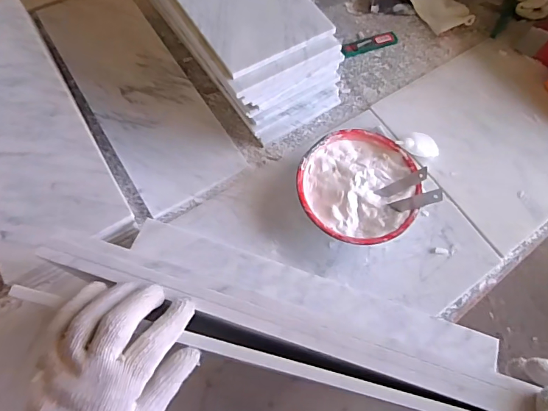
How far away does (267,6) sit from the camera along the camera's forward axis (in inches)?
21.02

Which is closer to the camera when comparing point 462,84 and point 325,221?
point 325,221

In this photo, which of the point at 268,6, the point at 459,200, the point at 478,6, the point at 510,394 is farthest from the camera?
the point at 478,6

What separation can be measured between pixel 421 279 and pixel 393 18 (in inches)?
20.11

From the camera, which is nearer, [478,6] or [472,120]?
[472,120]

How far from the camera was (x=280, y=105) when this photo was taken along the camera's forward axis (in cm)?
58.6

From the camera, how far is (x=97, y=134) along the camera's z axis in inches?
25.48

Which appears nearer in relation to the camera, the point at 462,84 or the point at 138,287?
the point at 138,287

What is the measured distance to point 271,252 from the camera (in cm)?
56.3

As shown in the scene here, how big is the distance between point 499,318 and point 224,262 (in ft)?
3.77

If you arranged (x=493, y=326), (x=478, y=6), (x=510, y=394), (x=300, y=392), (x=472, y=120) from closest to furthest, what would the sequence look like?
(x=510, y=394) → (x=300, y=392) → (x=472, y=120) → (x=478, y=6) → (x=493, y=326)

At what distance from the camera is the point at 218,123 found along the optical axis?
65.3 centimetres

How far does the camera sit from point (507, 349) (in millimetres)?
1279

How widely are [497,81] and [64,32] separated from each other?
30.35 inches

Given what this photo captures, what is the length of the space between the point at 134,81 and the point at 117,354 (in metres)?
0.49

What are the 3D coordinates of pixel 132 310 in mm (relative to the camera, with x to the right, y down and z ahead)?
(-101, 75, 319)

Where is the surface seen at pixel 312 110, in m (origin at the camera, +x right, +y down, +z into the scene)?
(0.063, -0.153, 0.645)

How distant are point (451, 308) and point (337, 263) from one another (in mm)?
165

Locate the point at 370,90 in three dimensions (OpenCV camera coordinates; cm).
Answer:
(16.7, -19.9, 68.5)

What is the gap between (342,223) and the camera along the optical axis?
0.54 metres

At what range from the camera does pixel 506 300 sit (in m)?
1.33

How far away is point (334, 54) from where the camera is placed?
0.55 m

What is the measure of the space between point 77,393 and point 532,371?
0.35 meters
